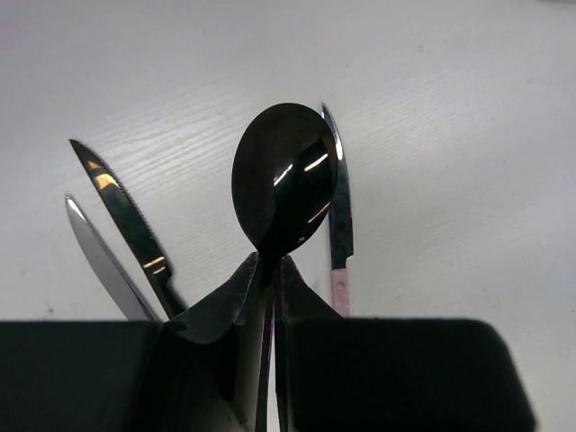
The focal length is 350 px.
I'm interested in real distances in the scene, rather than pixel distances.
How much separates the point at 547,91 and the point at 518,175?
0.06 m

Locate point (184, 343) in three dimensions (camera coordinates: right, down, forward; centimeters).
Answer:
(-1.2, 1.5, 4.2)

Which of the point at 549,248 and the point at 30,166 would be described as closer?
the point at 30,166

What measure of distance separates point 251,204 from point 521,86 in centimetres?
23.7

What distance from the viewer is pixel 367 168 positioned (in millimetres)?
254

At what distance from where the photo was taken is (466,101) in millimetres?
250

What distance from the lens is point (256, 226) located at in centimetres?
12.9

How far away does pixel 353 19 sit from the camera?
0.784ft

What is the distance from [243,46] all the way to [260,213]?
0.534ft

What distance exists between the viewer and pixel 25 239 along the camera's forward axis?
0.826 feet

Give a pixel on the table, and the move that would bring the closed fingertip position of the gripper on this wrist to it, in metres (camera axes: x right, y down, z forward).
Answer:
(450, 90), offset (0.124, -0.110, 0.099)

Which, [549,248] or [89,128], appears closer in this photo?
[89,128]

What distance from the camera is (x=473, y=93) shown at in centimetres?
24.9

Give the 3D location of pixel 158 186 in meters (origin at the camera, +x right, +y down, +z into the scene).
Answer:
(-0.089, -0.025, 0.250)

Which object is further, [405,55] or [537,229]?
[537,229]

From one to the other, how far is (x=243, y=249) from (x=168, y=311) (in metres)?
0.07

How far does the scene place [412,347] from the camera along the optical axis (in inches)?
1.27

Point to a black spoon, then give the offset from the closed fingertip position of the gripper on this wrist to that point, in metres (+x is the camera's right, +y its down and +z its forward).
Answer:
(283,184), offset (0.005, -0.030, -0.026)

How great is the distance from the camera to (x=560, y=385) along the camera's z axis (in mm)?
284
